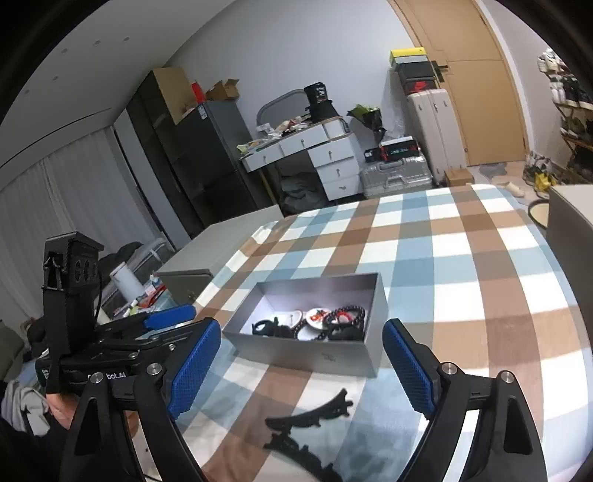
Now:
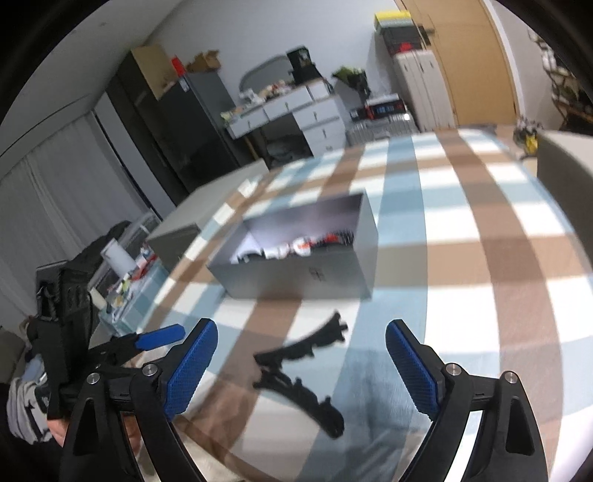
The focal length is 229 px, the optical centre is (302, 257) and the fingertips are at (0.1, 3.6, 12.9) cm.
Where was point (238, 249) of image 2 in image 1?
[252, 314]
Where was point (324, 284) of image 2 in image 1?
[334, 363]
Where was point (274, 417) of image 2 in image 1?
[282, 476]
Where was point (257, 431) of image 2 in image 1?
out of view
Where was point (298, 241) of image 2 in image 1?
[311, 312]
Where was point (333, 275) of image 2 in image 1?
[343, 359]
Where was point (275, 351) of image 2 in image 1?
[285, 418]
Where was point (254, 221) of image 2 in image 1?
[268, 285]
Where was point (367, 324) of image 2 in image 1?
[371, 403]
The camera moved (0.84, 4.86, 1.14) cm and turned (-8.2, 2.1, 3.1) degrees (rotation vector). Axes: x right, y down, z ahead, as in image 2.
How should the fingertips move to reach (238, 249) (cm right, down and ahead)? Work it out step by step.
In image 1: (252, 314)
Lens distortion: too large to triangulate
Depth ≈ 30.7 cm
Right of the camera ≈ -8.9 cm
Down from the camera ≈ -1.1 cm
From the fingertips = (right, down, depth) - fingertips = (-8.9, -1.1, 30.7) - (0.1, 3.6, 12.9) = (-9.0, -4.7, 17.8) cm
Between the fingers? no
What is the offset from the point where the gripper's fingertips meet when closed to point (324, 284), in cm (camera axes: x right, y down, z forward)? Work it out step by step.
In image 1: (334, 363)
Lens distortion: too large to triangulate
Depth ≈ 21.1 cm
Right of the camera = (x - centre x) × depth / focal length = (324 - 302) × 21.1 / 229 = 2.0 cm
Down from the camera = (y - centre y) × depth / focal length = (284 - 257) × 21.1 / 229 = 2.5 cm
From the fingertips = (right, down, depth) - fingertips = (2.0, 2.5, 21.1) - (0.1, 3.6, 12.9) = (1.9, -1.1, 8.2) cm
Between the fingers? no
